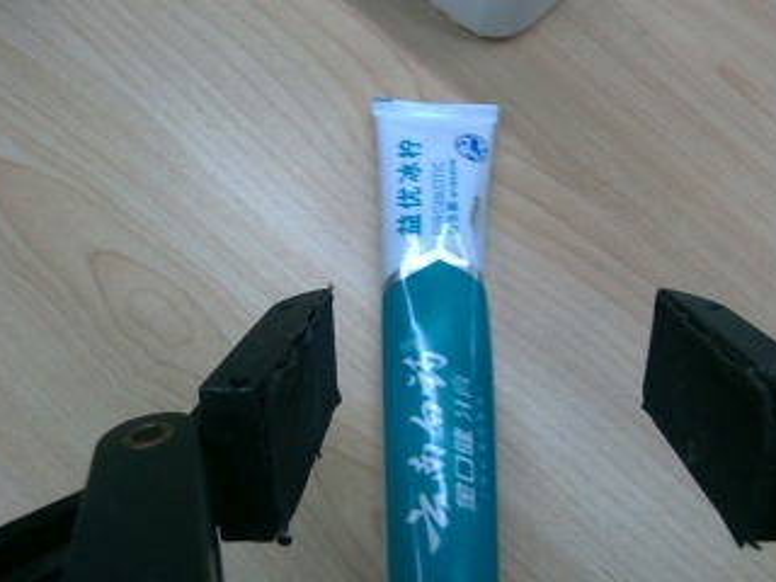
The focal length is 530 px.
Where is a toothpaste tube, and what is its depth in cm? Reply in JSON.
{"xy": [435, 137], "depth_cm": 18.4}
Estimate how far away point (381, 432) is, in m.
0.167
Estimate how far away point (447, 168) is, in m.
0.178
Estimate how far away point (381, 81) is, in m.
0.204
